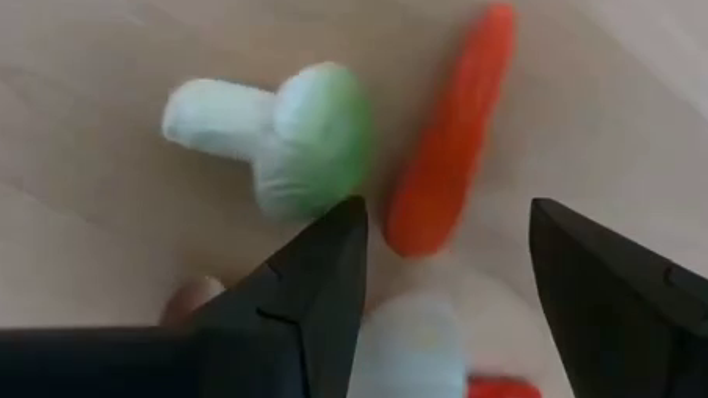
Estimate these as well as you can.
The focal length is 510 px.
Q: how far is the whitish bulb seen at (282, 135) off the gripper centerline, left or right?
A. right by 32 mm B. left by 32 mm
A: B
